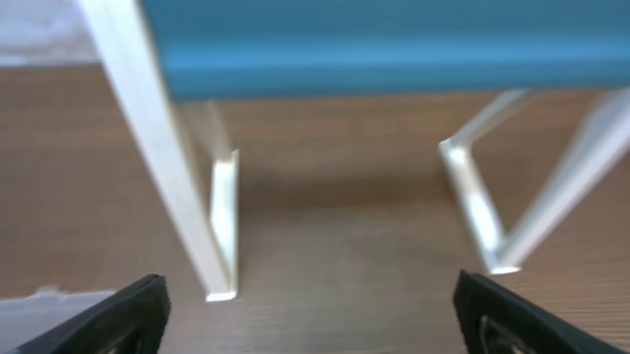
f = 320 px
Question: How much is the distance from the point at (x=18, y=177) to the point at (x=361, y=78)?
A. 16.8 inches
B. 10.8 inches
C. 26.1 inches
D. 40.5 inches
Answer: A. 16.8 inches

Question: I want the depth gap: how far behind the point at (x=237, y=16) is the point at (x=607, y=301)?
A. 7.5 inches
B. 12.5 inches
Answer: A. 7.5 inches

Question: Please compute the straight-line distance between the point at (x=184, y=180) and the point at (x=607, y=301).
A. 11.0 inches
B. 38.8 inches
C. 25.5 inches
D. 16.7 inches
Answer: D. 16.7 inches

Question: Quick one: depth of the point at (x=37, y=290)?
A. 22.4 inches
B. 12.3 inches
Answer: B. 12.3 inches

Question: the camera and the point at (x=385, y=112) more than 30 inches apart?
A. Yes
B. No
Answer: B. No

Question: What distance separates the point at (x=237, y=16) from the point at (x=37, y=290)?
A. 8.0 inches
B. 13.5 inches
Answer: B. 13.5 inches

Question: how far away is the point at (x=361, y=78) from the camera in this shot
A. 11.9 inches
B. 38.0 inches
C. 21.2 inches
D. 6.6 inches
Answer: D. 6.6 inches

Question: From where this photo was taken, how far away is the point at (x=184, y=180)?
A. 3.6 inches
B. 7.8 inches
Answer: B. 7.8 inches

